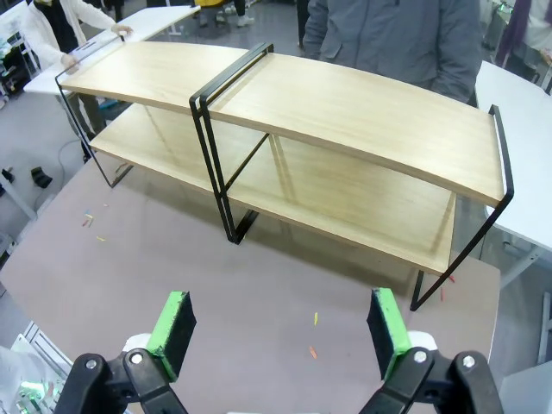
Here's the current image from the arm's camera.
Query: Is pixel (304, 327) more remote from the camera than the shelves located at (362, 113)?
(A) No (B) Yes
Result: B
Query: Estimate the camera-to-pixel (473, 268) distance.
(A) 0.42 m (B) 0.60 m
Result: B
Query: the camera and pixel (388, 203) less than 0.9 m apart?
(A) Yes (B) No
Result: A
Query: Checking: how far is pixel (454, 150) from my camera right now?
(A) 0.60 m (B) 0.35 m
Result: B
